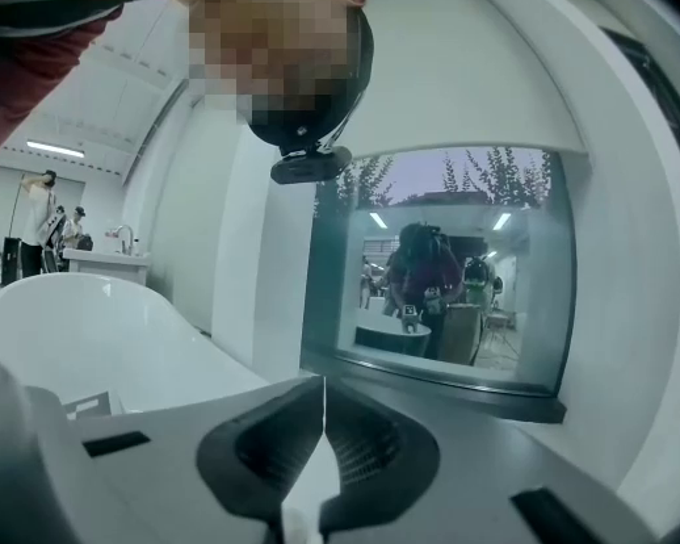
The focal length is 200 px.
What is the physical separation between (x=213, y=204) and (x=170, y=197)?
90.6 cm

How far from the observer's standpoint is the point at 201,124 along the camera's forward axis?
1.220 metres

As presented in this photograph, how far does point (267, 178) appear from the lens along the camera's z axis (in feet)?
1.538

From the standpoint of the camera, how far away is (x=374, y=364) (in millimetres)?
675

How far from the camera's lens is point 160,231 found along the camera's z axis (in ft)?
4.281

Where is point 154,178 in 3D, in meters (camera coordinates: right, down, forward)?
(-1.744, -0.919, 1.342)

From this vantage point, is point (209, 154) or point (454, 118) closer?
point (454, 118)

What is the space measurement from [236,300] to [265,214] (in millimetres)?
235

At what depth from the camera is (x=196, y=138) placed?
1205 millimetres

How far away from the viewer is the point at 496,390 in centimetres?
46.2

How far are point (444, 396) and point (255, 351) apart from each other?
528 mm

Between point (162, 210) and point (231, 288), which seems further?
point (162, 210)

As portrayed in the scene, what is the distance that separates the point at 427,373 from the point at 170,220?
1.889 metres

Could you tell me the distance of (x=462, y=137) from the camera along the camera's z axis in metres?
0.402

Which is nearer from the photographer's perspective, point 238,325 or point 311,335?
point 238,325

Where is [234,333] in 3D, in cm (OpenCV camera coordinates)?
(-28.3, 16.4, 47.7)

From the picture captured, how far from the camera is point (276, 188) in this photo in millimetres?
488
